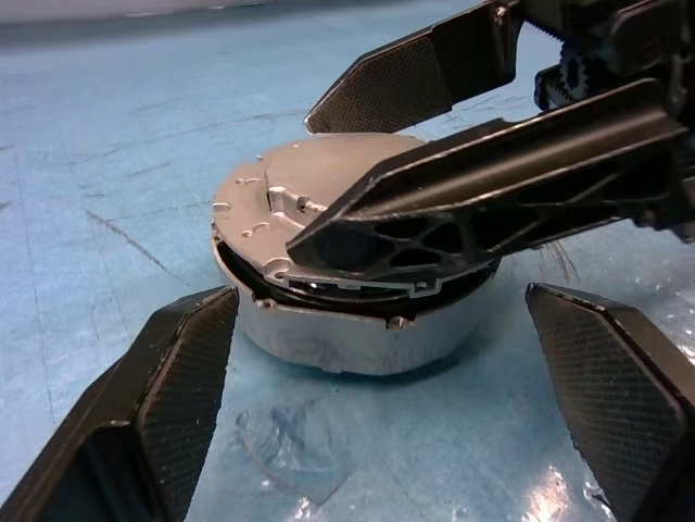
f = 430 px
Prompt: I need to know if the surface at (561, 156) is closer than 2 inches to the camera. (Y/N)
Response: N.

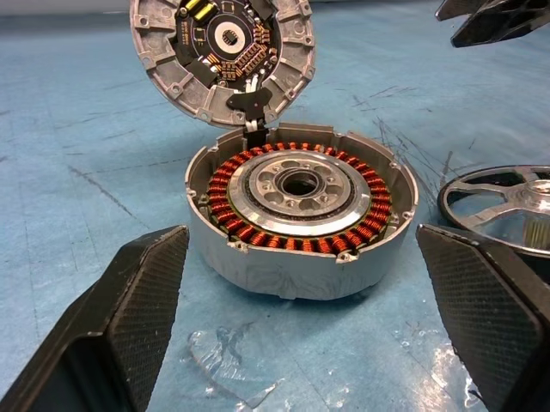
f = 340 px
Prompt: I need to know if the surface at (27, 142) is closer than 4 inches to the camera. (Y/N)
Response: N.

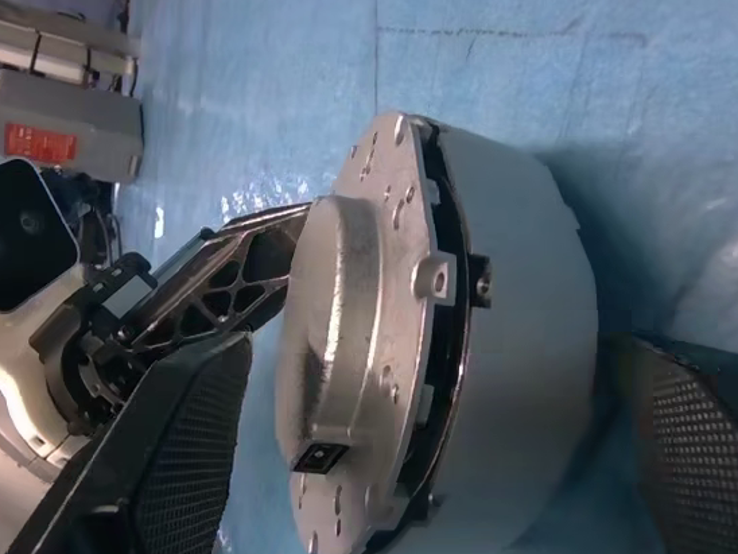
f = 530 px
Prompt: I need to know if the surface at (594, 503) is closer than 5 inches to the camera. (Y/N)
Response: Y.

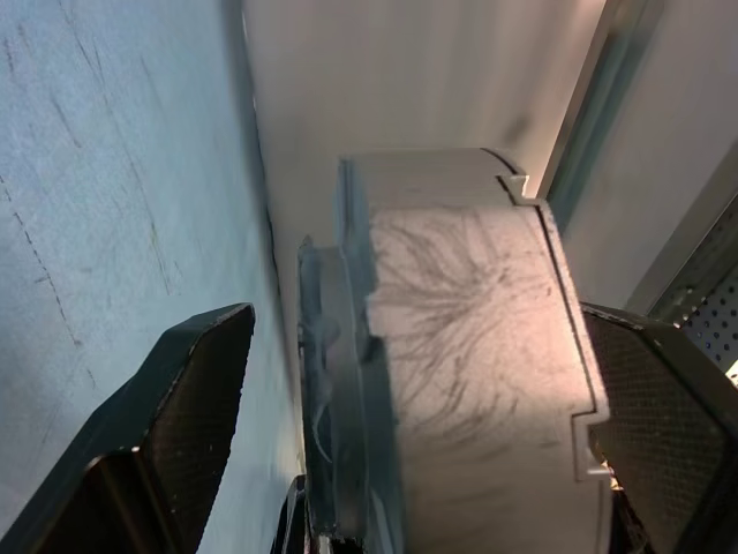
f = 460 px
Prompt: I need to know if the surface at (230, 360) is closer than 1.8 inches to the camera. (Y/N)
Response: N.

